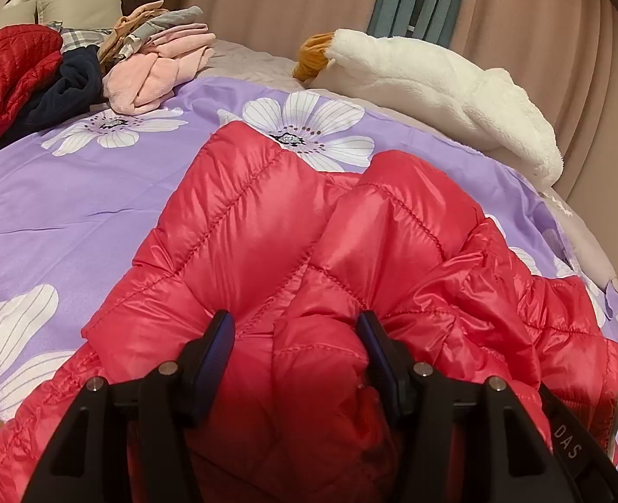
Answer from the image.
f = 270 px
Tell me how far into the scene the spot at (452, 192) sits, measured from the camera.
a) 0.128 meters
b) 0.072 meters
a
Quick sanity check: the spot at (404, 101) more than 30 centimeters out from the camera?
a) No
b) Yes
b
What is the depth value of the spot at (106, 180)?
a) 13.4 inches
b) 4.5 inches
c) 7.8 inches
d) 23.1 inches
c
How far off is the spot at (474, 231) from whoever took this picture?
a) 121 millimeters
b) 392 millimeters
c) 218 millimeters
a
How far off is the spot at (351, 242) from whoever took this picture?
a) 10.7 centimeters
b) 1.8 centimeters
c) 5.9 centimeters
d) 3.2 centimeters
a
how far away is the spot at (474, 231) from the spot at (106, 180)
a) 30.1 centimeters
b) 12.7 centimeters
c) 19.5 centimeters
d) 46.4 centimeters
a
